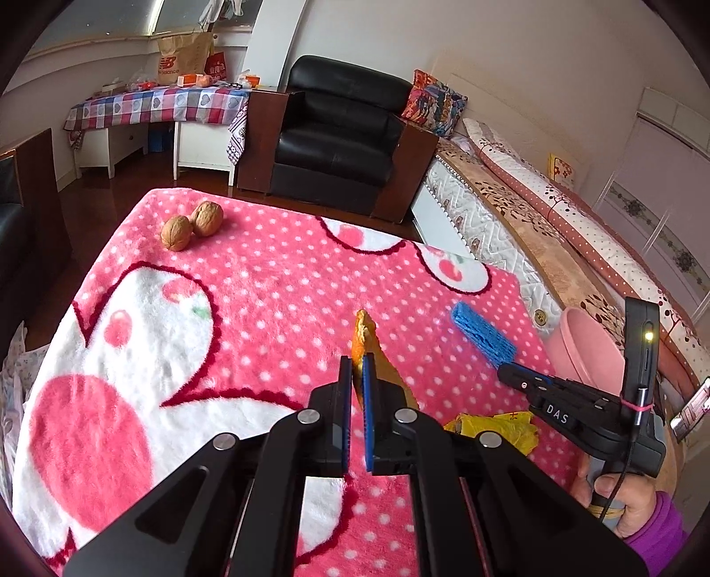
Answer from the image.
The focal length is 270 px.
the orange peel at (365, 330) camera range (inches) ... 4.9
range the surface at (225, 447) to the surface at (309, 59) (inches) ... 75.4
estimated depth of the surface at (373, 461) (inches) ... 2.6
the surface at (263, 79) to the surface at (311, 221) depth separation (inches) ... 38.9
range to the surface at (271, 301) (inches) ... 8.7
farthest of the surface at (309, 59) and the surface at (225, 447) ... surface at (309, 59)
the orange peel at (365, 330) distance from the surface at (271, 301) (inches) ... 4.9
